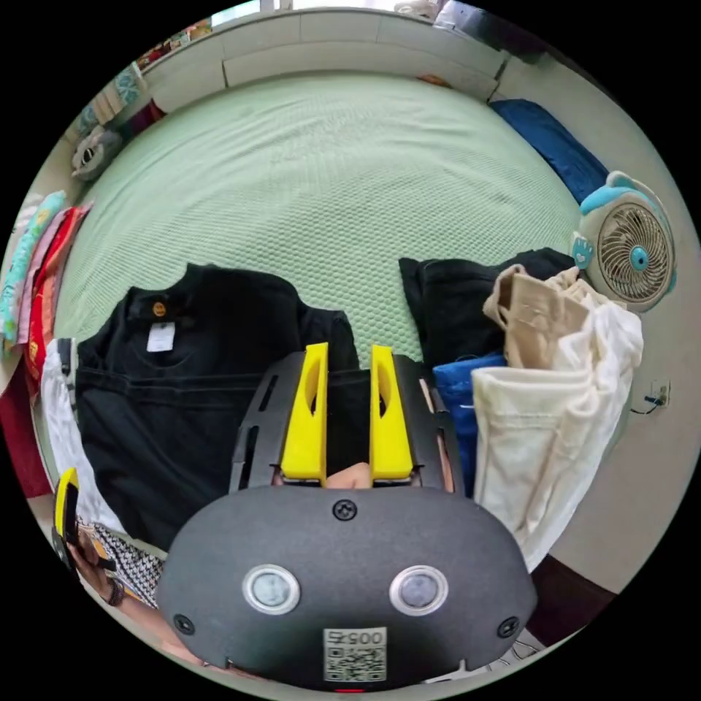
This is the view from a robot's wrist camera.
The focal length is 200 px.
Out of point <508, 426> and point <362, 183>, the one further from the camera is point <362, 183>.
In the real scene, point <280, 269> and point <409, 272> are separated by 13.9 centimeters, point to point.
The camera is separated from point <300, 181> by 22.6 centimeters.
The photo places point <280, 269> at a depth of 20.2 centimeters.
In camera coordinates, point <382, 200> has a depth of 22.7 centimeters.
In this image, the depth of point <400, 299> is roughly 20.3 centimeters.
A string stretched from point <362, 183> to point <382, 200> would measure 4.4 centimeters.
